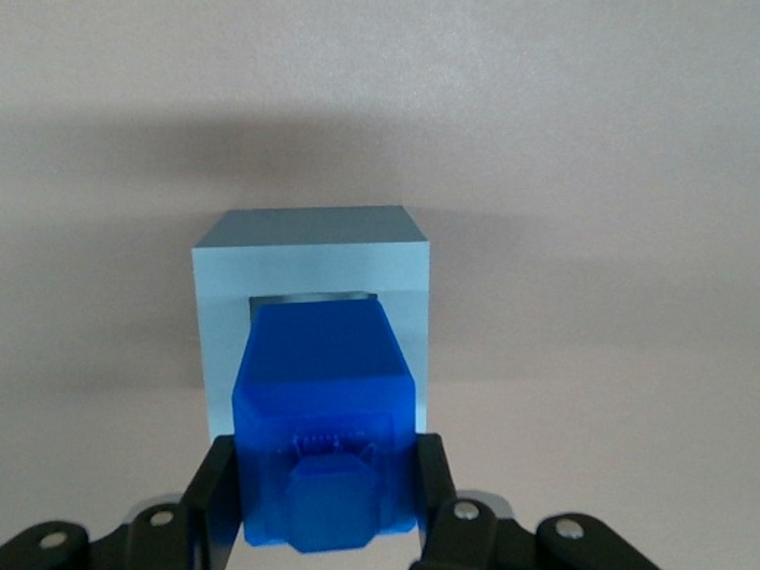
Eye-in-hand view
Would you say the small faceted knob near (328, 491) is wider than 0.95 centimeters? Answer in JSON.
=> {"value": true}
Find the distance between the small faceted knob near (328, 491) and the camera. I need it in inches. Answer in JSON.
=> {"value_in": 5.2}
